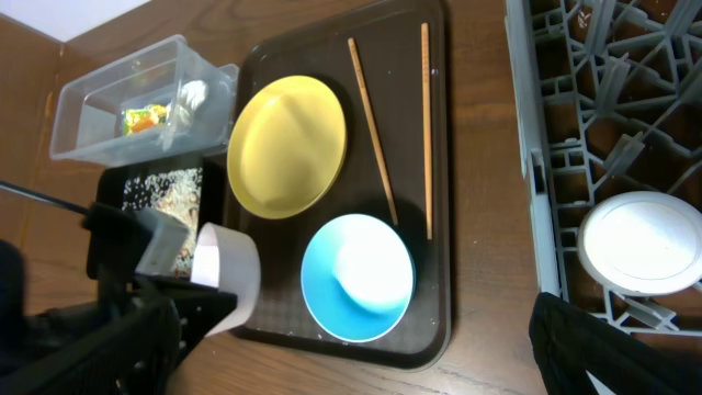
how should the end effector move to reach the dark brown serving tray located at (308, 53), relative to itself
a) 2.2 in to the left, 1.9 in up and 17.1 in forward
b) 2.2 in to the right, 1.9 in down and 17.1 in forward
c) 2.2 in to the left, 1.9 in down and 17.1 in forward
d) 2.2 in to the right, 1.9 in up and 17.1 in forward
a) 2.2 in to the left, 1.9 in up and 17.1 in forward
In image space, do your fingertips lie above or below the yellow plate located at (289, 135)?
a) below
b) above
a) below
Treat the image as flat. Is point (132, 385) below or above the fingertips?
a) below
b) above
a) below
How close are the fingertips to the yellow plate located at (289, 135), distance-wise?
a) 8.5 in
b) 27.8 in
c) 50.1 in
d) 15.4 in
d) 15.4 in
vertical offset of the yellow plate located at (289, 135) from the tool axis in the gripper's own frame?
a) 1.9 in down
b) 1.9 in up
a) 1.9 in down
